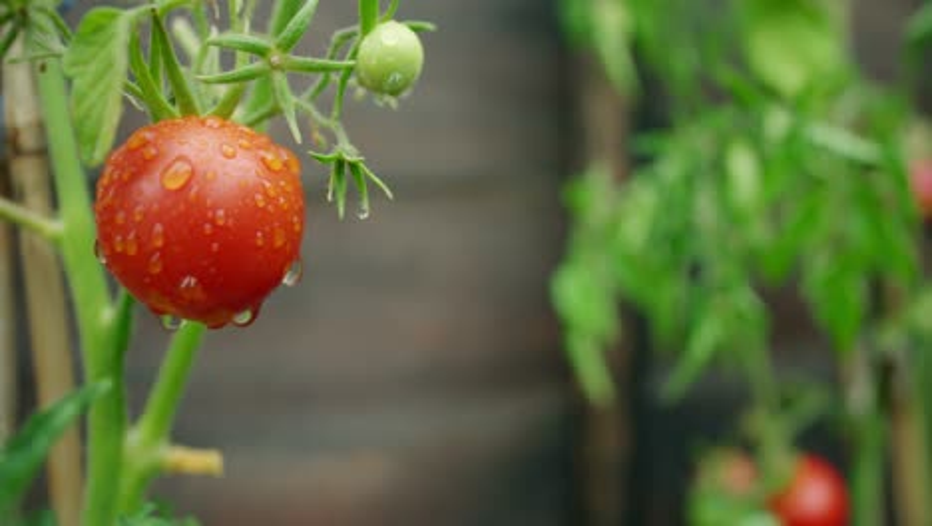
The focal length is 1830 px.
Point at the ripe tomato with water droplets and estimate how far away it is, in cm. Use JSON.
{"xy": [202, 218], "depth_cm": 35.1}
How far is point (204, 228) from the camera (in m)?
0.351
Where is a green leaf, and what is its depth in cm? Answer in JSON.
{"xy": [98, 78], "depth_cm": 34.9}
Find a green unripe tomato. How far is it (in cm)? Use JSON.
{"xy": [389, 58], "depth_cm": 34.2}
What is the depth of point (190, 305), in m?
0.355
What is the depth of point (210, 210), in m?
0.351
